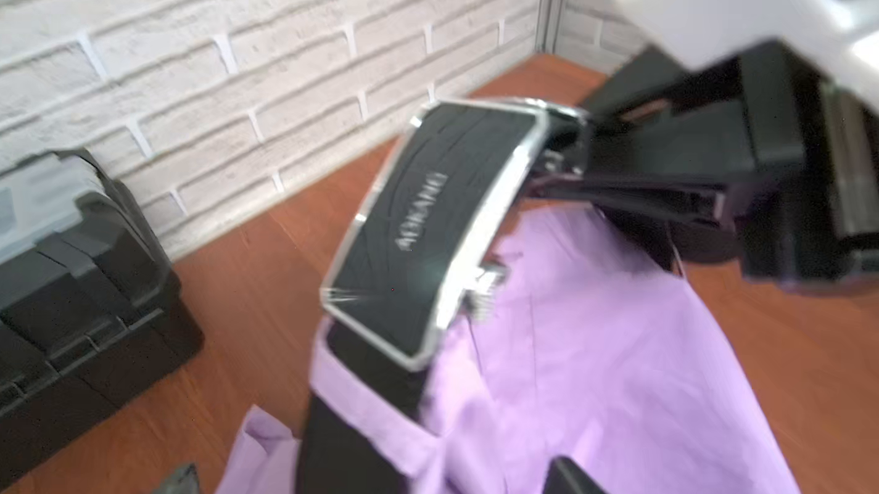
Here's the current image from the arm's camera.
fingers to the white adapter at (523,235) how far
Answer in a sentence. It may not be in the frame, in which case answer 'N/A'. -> N/A
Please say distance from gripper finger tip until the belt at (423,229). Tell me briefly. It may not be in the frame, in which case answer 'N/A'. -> Around 0.06 m to the belt at (423,229).
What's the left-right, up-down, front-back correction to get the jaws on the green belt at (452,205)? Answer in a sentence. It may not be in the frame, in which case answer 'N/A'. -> N/A
